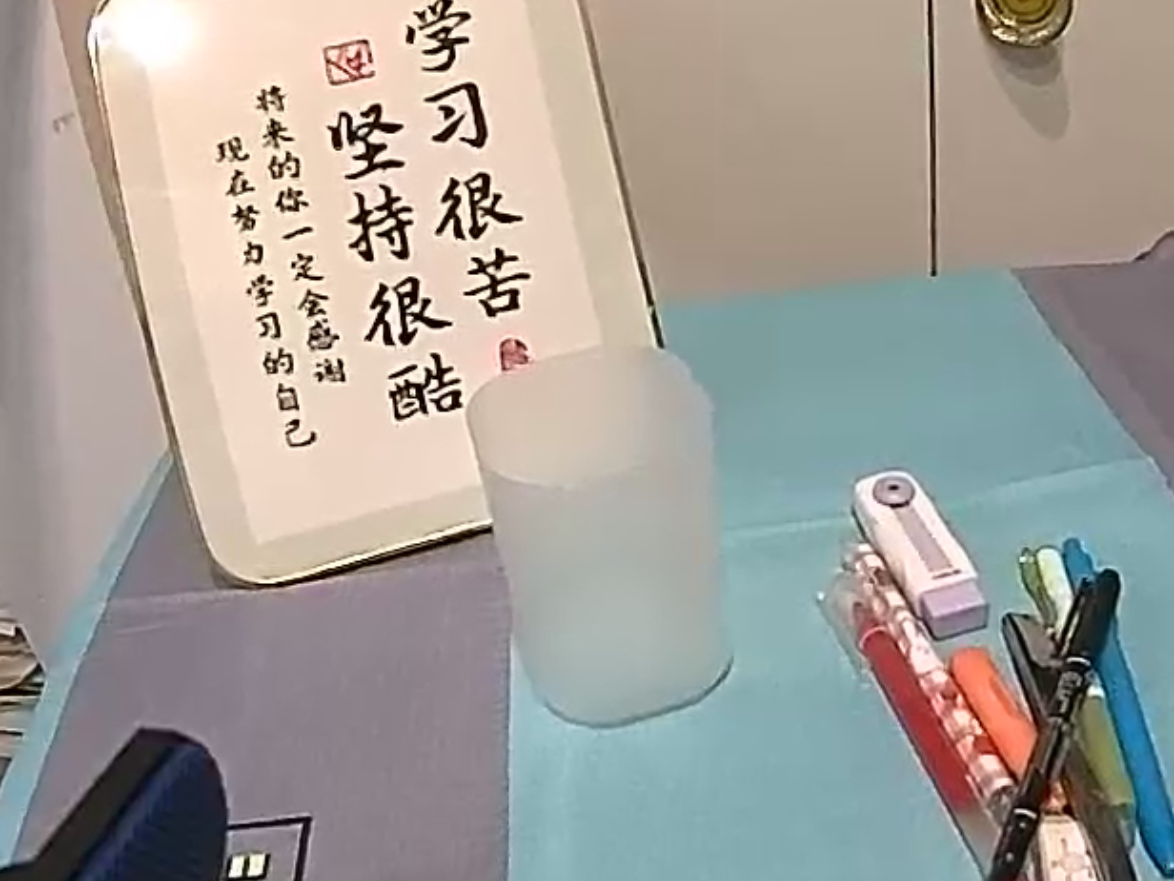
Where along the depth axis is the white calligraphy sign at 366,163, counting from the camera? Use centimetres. 42.0 centimetres.
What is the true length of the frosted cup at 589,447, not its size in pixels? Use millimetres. 113 millimetres.
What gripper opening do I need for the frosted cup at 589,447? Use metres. 0.063 metres.
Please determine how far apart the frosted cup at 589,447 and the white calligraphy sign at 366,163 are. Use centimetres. 17.5 centimetres.
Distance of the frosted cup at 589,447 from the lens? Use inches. 12.5 inches.
